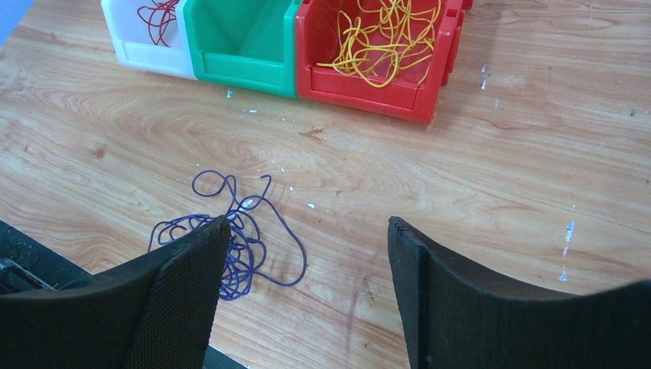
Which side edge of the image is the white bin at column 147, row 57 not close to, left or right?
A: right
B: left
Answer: A: right
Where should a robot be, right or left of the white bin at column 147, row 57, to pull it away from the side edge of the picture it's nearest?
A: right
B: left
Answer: A: right
